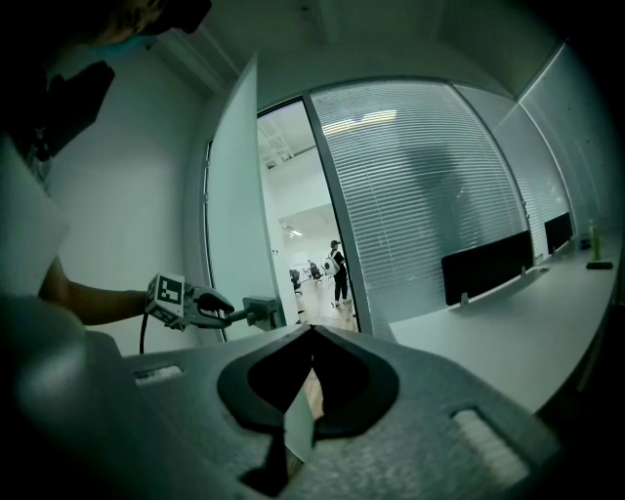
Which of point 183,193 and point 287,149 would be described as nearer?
point 183,193

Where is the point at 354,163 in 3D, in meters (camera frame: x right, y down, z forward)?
(0.210, -0.452, 0.702)

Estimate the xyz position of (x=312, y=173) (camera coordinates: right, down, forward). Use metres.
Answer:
(-0.063, -1.445, 2.635)

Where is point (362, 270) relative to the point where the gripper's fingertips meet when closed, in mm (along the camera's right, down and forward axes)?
(231, 48, 566)

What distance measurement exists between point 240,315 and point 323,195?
8.278ft

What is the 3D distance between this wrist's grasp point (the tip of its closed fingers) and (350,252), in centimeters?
59.4

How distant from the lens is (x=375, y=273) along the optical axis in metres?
0.662

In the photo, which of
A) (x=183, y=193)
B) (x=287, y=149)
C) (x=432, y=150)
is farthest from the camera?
(x=287, y=149)

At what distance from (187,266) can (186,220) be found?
368 millimetres

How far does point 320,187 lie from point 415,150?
209.0cm

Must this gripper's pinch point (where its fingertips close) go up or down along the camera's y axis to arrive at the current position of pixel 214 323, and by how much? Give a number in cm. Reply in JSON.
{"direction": "down", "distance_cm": 12.4}

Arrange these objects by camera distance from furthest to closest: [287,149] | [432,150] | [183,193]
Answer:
1. [287,149]
2. [183,193]
3. [432,150]

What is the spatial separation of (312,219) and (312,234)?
32.8 cm

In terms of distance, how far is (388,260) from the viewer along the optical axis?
0.653 metres

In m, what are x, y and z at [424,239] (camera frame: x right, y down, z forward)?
(0.528, -0.043, 0.617)

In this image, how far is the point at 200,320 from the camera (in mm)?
265

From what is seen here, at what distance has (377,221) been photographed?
26.41 inches

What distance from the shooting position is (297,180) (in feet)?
8.853

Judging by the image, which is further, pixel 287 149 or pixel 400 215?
pixel 287 149

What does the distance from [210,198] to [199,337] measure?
107.5 centimetres

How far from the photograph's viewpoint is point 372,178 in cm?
68.2

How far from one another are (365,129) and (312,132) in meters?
0.314

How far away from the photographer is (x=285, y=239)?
10.253ft

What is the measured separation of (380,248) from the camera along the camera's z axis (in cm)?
66.3

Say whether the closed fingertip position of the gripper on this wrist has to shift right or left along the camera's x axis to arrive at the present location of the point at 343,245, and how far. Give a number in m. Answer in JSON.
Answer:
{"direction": "right", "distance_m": 0.140}

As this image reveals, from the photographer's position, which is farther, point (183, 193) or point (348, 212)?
point (183, 193)

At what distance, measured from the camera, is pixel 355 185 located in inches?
27.46
